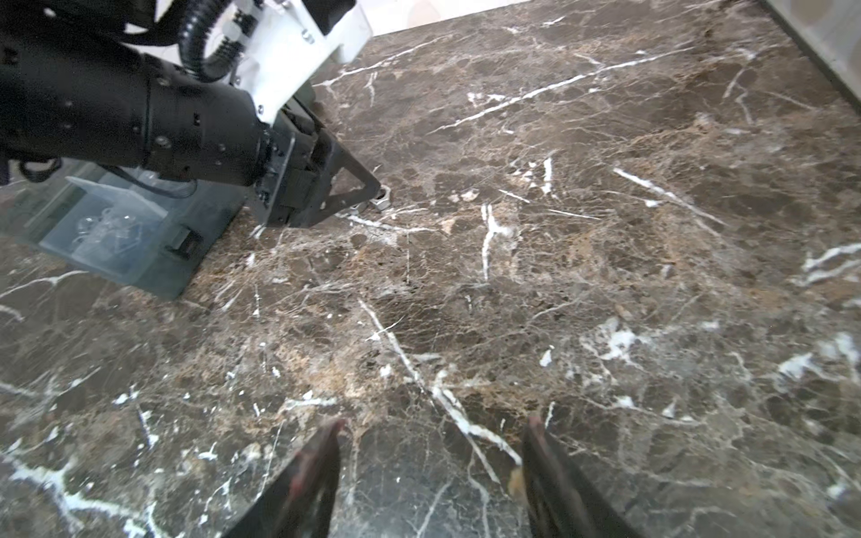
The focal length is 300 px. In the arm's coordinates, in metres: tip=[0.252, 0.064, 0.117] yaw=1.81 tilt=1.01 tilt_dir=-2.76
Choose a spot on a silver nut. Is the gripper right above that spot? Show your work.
Silver nut: pixel (381, 202)
Spot straight below the gripper: (469, 448)
Gap right in the image: about -0.074 m
Gap up in the image: about 0.194 m
Image right, in the arm's axes = (cos(yaw), sin(yaw)) = (cos(1.81), sin(1.81)) = (-0.237, 0.972)
Image up, in the arm's axes = (-sin(yaw), cos(yaw)) = (-0.972, -0.237)
Move = gap right * image right + gap up * image up = -0.074 * (-0.237, 0.972) + 0.194 * (-0.972, -0.237) = (-0.171, -0.118) m
Goal = tip + move = (0.252, 0.064) + (-0.171, -0.118) = (0.081, -0.054) m
Length of the move = sqrt((-0.171)^2 + (-0.118)^2) = 0.208 m
Lined up (within 0.02 m)? 0.208 >= 0.02, so no
